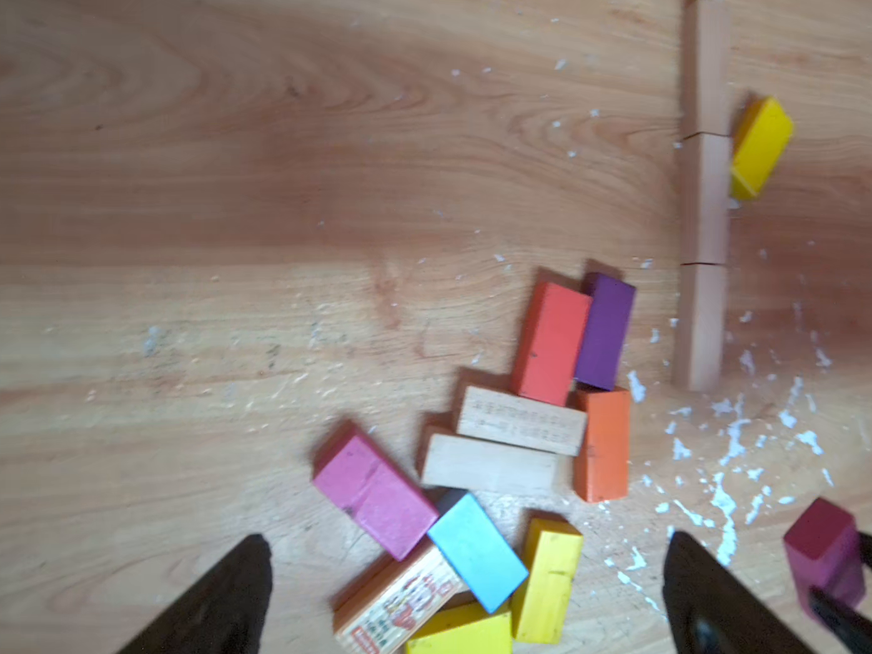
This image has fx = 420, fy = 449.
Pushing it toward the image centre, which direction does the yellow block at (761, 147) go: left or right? left
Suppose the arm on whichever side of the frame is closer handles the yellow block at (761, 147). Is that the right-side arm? yes
